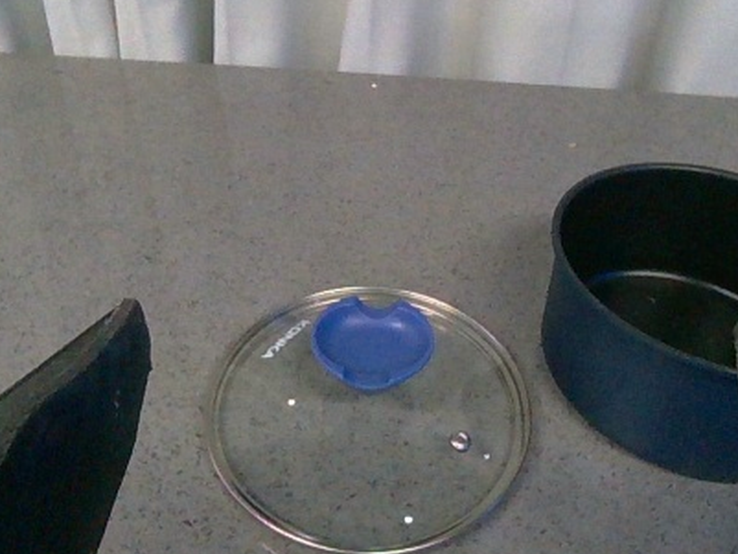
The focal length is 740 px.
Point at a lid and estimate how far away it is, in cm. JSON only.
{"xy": [365, 415], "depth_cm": 38.3}
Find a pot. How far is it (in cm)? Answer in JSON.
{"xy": [720, 311], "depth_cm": 45.5}
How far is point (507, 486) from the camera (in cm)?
34.9
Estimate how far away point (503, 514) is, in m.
0.34
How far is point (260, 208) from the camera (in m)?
0.55
